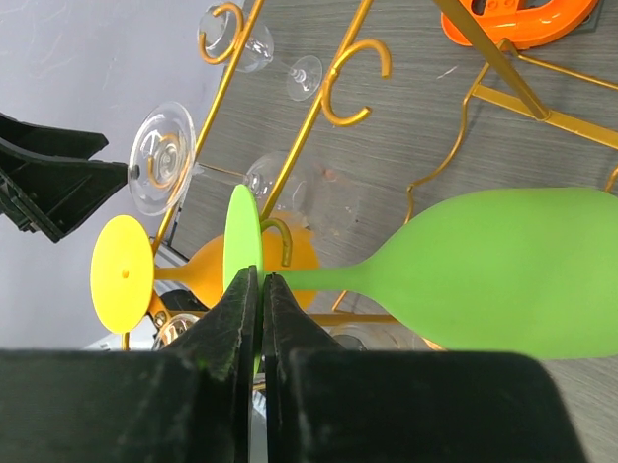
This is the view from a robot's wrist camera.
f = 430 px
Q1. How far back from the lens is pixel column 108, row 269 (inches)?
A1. About 10.8 in.

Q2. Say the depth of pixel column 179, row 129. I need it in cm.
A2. The camera is 24.2 cm from pixel column 179, row 129.

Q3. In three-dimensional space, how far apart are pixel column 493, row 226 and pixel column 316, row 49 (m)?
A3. 0.534 m or so.

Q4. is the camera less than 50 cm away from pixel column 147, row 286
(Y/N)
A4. Y

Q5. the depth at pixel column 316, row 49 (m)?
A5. Approximately 0.634 m.

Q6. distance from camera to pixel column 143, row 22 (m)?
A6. Maybe 0.708 m.

